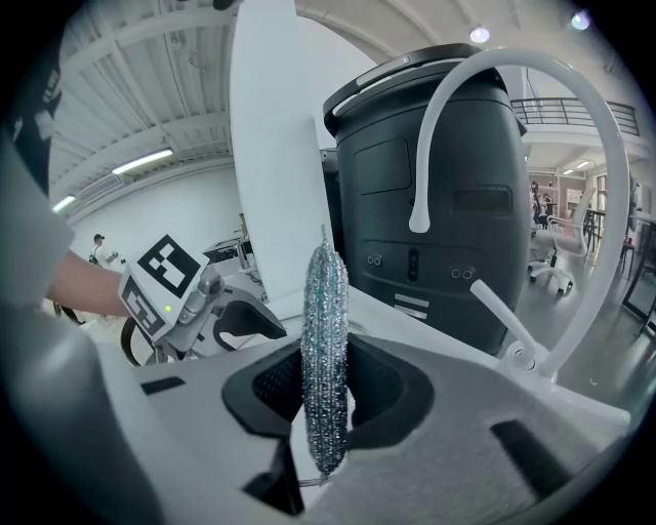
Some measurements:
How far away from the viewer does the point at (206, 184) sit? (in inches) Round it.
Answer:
110 inches
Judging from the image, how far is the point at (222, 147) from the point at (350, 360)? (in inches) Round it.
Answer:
166 inches
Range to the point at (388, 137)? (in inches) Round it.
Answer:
12 inches
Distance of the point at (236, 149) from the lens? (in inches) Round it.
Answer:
12 inches
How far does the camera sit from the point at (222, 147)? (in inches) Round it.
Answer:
100 inches
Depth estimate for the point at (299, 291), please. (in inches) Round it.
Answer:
18 inches
